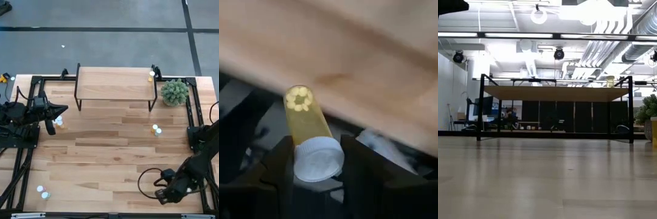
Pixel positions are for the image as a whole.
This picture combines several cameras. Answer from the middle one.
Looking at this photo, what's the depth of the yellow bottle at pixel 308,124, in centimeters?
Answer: around 10.8 cm
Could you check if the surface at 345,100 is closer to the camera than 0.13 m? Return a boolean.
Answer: false
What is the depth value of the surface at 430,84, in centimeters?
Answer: around 18.8 cm
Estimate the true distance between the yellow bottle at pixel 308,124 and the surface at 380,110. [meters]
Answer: around 0.126 m
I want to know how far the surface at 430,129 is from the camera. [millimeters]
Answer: around 226 mm
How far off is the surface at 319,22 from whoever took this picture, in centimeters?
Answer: around 15.9 cm
